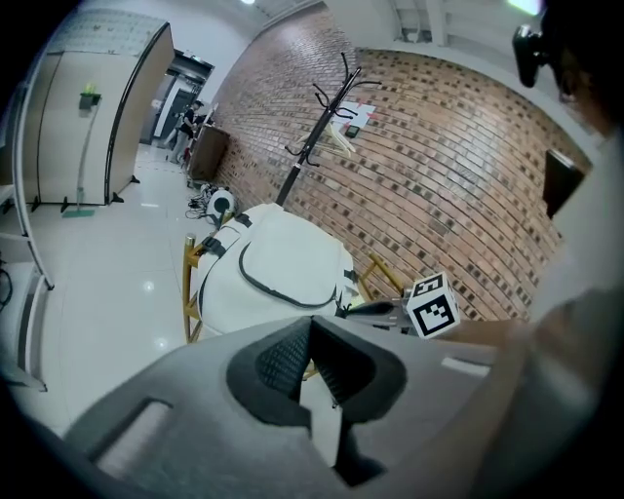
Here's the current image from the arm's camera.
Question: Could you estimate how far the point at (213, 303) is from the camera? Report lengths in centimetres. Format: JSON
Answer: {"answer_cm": 26.3}

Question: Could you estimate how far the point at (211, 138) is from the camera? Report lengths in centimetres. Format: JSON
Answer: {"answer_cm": 163.5}

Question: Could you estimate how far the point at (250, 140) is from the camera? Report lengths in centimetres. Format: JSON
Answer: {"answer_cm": 159.0}

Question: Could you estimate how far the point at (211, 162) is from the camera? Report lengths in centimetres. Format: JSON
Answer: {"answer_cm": 188.2}

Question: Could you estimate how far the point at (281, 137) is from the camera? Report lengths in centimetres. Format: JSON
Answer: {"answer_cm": 128.4}

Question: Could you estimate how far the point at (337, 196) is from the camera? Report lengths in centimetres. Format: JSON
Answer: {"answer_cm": 100.5}

